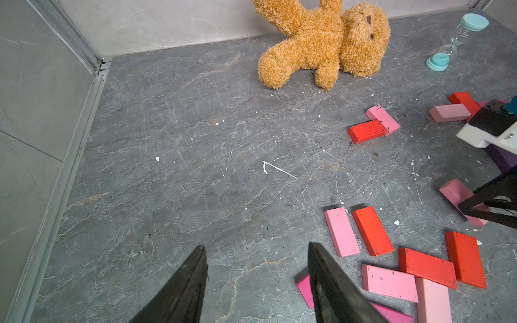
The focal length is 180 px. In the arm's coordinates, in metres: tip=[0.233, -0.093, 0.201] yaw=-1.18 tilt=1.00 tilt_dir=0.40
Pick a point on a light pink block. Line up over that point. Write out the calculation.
Light pink block: pixel (343, 238)
Going straight down, the gripper lands at: (260, 264)
Offset right in the picture ≈ 0.117 m
Offset up in the picture ≈ 0.029 m
Picture right, in the arm's axes = (cos(yaw), sin(yaw)) = (cos(-1.18), sin(-1.18)) = (0.381, -0.925)
Picture up, in the arm's axes = (-sin(yaw), cos(yaw)) = (0.925, 0.381)
Move = offset right * picture right + offset up * picture up = 0.117 * (0.381, -0.925) + 0.029 * (0.925, 0.381) = (0.071, -0.097) m
Target = tip + move = (0.233, -0.093) + (0.071, -0.097) = (0.304, -0.190) m
Length of the move = sqrt(0.071^2 + (-0.097)^2) = 0.120 m
Already lined up (within 0.02 m)? 0.120 >= 0.02, so no
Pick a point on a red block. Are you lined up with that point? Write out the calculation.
Red block: pixel (428, 267)
Going straight down, the gripper lands at: (260, 264)
Offset right in the picture ≈ 0.217 m
Offset up in the picture ≈ -0.005 m
Picture right, in the arm's axes = (cos(yaw), sin(yaw)) = (cos(-1.18), sin(-1.18)) = (0.381, -0.925)
Picture up, in the arm's axes = (-sin(yaw), cos(yaw)) = (0.925, 0.381)
Move = offset right * picture right + offset up * picture up = 0.217 * (0.381, -0.925) + (-0.005) * (0.925, 0.381) = (0.078, -0.203) m
Target = tip + move = (0.233, -0.093) + (0.078, -0.203) = (0.311, -0.296) m
Length of the move = sqrt(0.078^2 + (-0.203)^2) = 0.217 m
Lined up (within 0.02 m)? 0.217 >= 0.02, so no
